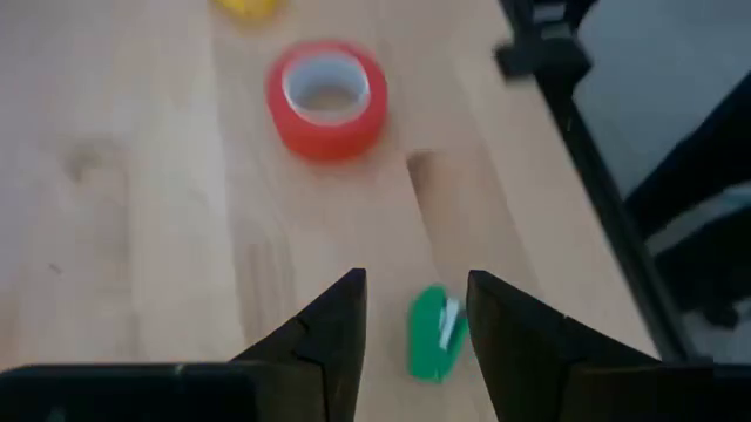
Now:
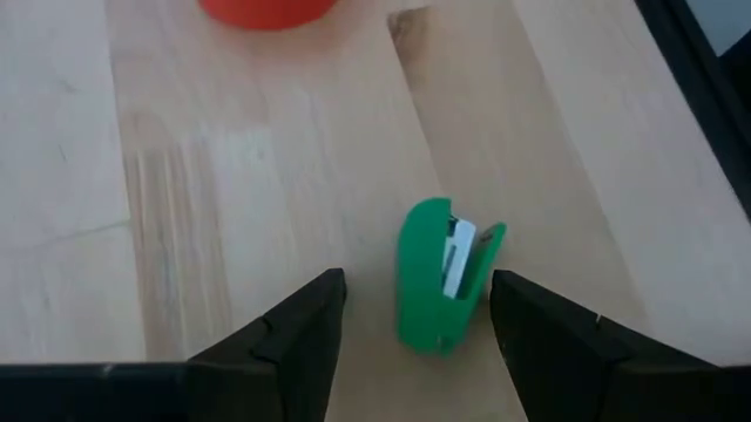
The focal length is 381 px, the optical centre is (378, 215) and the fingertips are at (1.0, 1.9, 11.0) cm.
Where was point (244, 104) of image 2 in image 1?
[310, 213]
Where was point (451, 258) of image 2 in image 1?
[444, 322]
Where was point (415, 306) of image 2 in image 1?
[420, 352]
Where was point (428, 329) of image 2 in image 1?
[429, 366]
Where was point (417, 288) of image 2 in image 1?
[422, 340]
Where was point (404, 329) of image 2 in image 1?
[413, 367]
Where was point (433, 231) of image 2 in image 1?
[433, 304]
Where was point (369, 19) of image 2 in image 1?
[394, 158]
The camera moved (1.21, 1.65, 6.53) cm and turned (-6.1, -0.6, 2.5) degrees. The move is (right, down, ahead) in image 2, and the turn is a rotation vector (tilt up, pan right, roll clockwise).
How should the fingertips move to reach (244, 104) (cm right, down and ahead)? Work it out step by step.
Match in image 1: (310, 213)
Lens distortion: small
Corrected for the turn = (310, 213) rotated by (6.1, 0.6, -2.5) degrees = (313, 175)
Shift in y = 175 - 104 = 71 px
Pixels from centre = 175 - 215 = -40 px
Depth = (focal length * move down - pixels from centre * move ahead) / shift = (381 * 1.65 - (-40) * 6.53) / 71 = (628.65 - (-261.2)) / 71 = 889.85 / 71 = 12.5 cm
Right of the camera = (x - centre x) * depth / focal length = (244 - 378) * 12.5 / 381 = -4.4 cm
Down from the camera = (y - centre y) * depth / focal length = (104 - 215) * 12.5 / 381 = -3.6 cm
From the fingertips = (right, down, depth) - fingertips = (-4.4, -3.6, 12.5) - (1.0, 1.9, 11.0) = (-5.4, -5.5, 1.5) cm
Would the fingertips close on that exact spot? no
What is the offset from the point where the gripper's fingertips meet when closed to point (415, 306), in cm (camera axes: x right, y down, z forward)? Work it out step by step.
Match in image 1: (420, 352)
Lens distortion: small
Corrected for the turn = (420, 352) rotated by (6.1, 0.6, -2.5) degrees = (428, 306)
Shift in x = 428 - 415 = 13 px
Pixels from centre = 428 - 378 = 50 px
Depth = (focal length * move right - pixels from centre * move ahead) / shift = (381 * 1.21 - 50 * 6.53) / 13 = (461.01 - 326.5) / 13 = 134.51 / 13 = 10.3 cm
Right of the camera = (x - centre x) * depth / focal length = (415 - 378) * 10.3 / 381 = 1.0 cm
Down from the camera = (y - centre y) * depth / focal length = (306 - 215) * 10.3 / 381 = 2.5 cm
From the fingertips = (right, down, depth) - fingertips = (1.0, 2.5, 10.3) - (1.0, 1.9, 11.0) = (0.0, 0.6, -0.7) cm
Would the fingertips close on that exact spot? yes
